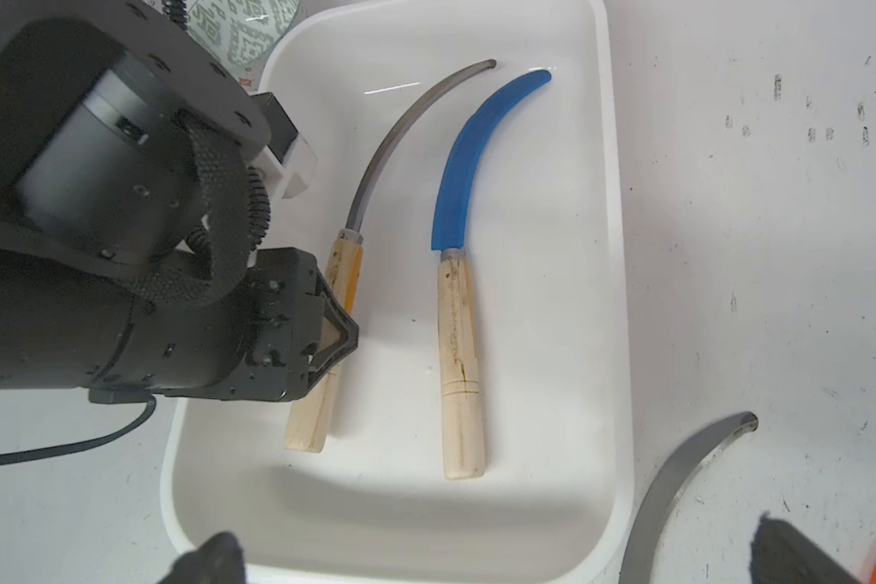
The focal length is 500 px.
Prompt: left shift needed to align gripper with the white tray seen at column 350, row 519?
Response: yes

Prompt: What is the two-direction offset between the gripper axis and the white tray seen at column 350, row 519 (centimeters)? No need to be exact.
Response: 7 left / 17 down

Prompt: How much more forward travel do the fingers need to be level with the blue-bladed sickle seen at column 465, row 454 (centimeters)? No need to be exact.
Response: 15

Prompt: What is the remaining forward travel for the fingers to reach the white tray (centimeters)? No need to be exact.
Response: 14

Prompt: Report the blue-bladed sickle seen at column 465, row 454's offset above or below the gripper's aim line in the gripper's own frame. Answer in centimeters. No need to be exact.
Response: 13 down

